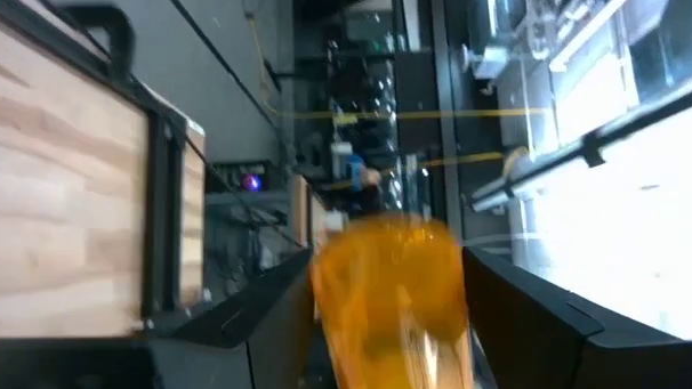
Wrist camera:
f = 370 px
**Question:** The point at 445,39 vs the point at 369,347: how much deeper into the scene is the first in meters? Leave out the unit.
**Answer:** 5.04

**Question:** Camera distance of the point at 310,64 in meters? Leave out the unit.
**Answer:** 5.14

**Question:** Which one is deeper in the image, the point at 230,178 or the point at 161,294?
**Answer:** point at 230,178

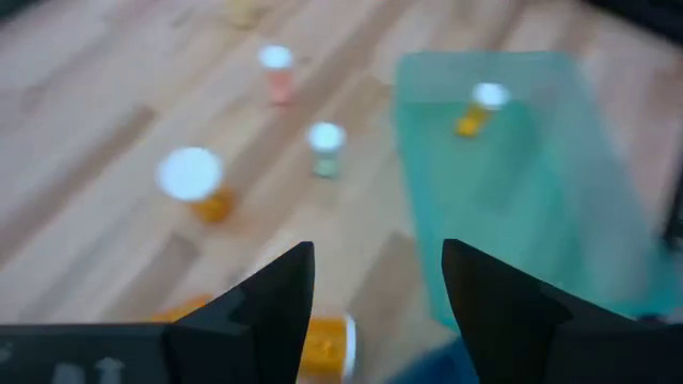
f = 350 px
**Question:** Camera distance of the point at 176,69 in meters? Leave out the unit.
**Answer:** 0.39

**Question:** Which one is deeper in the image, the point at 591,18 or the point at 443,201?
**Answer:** point at 591,18

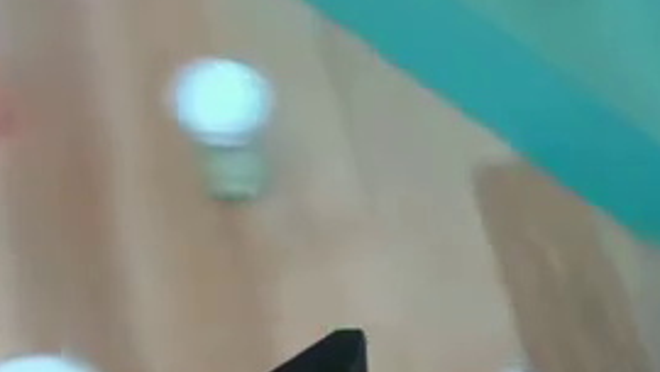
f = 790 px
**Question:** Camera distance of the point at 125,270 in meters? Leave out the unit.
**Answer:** 0.30

